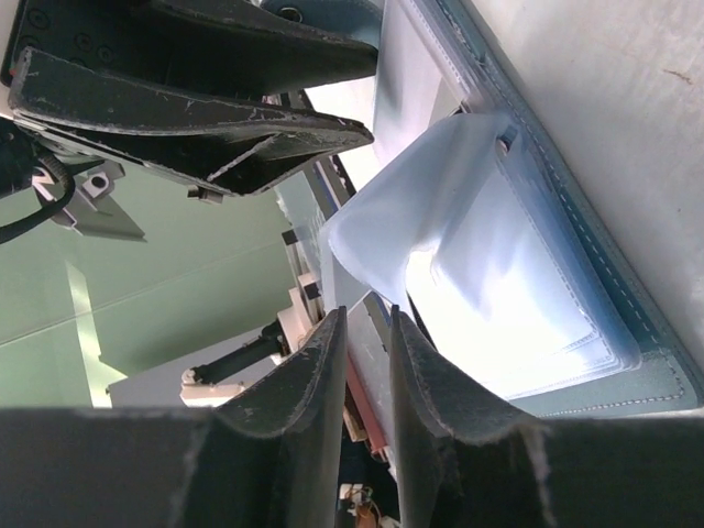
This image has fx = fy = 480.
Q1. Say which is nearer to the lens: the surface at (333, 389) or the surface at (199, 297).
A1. The surface at (333, 389)

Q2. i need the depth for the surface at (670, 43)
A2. 80mm

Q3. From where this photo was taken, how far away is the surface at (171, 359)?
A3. 2182mm

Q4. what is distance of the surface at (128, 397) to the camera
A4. 2059mm

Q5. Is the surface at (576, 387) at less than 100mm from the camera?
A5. No

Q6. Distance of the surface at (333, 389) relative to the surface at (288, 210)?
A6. 794mm

